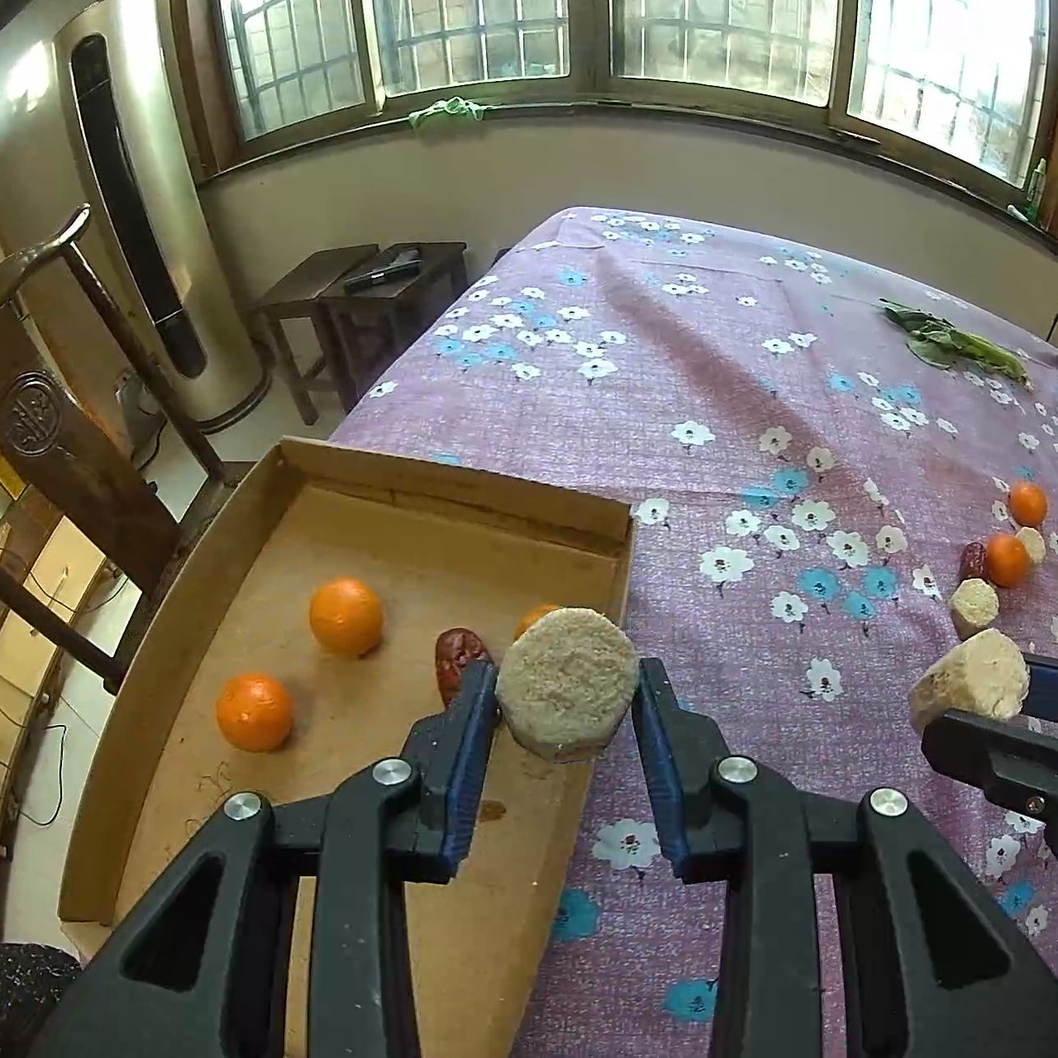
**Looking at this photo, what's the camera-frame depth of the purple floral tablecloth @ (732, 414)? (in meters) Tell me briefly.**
Around 0.32 m.

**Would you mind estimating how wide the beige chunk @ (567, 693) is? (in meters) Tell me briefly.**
Something like 0.03 m.

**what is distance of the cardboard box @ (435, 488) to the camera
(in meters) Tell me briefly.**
0.25 m from the camera.

